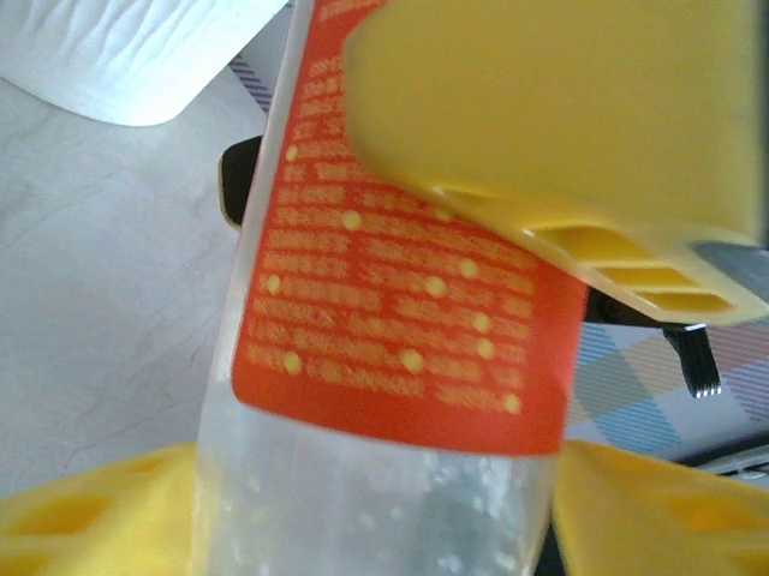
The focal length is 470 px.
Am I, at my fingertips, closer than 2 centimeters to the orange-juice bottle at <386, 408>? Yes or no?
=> No
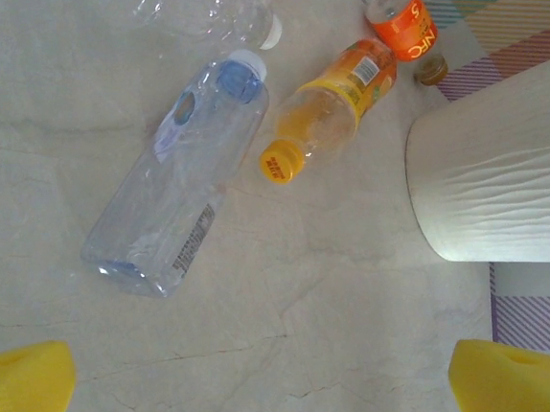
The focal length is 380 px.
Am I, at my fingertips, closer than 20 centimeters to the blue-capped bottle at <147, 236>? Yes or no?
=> Yes
